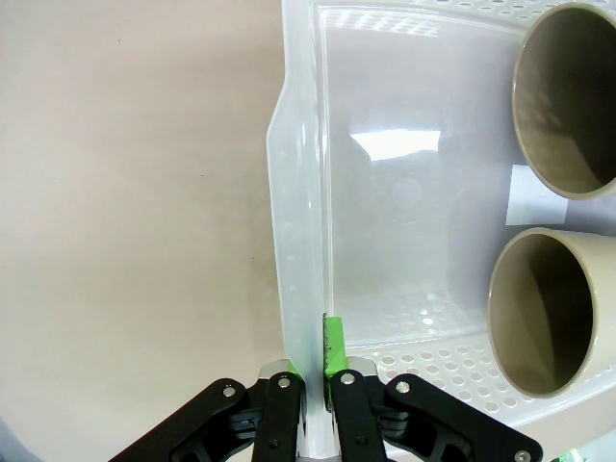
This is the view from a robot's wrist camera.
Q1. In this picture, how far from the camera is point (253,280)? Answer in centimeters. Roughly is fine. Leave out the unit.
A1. 20

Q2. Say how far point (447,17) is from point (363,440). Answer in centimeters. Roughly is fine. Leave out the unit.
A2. 18

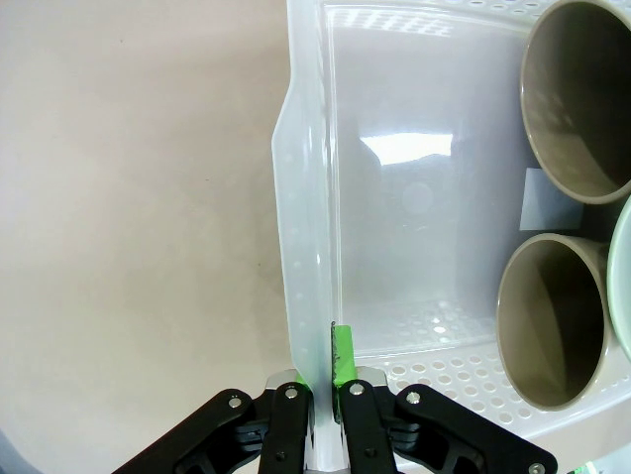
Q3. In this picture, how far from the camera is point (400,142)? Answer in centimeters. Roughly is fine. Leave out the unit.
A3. 17

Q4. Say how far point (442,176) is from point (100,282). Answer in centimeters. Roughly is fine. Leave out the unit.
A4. 21

